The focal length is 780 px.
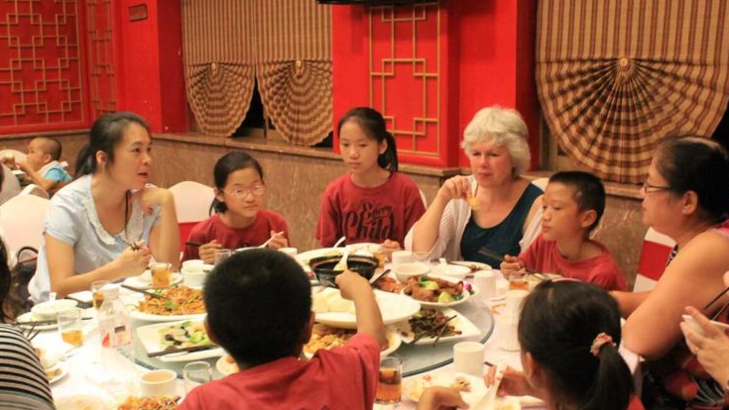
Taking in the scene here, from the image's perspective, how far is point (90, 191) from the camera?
3.09m

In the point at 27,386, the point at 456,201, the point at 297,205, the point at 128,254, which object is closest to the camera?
the point at 27,386

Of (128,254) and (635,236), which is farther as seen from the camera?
(635,236)

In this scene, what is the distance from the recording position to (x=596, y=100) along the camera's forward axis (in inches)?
155

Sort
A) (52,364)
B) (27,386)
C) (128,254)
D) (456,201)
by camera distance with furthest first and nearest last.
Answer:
(456,201) > (128,254) > (52,364) > (27,386)

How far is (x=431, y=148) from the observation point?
474 centimetres

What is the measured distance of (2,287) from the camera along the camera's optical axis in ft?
4.93

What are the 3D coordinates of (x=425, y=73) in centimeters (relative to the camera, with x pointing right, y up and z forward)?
(36, 78, 466)

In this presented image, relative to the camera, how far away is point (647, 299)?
2136mm

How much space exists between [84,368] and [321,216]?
1758 millimetres

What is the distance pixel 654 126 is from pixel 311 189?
2631mm

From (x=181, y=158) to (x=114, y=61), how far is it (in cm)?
137

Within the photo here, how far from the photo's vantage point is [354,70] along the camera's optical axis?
203 inches

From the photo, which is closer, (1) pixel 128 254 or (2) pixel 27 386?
(2) pixel 27 386

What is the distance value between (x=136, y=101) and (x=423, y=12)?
366 cm

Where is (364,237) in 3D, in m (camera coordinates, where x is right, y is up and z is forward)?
(0.00, -0.15, 3.59)

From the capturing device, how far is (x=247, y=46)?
6.19 m

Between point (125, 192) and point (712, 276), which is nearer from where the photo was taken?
point (712, 276)

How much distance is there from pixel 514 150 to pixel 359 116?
2.35 feet

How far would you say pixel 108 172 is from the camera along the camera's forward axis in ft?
10.2

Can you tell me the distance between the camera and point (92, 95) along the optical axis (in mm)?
7884

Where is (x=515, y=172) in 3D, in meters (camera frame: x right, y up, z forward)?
(0.65, 0.14, 3.35)

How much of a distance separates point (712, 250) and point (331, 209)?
6.28ft
